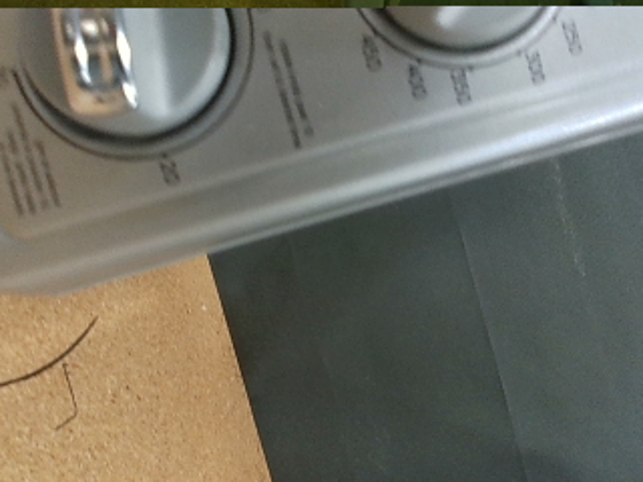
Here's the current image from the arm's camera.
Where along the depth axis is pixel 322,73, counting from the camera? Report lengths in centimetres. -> 11.1 cm.
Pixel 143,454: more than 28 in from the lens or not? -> No.
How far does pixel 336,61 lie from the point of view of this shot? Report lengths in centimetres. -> 11.1 cm.
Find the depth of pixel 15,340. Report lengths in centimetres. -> 23.5 cm.
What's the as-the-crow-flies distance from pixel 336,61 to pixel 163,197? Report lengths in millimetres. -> 40 mm.
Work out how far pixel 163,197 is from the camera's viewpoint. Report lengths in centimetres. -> 11.1 cm.
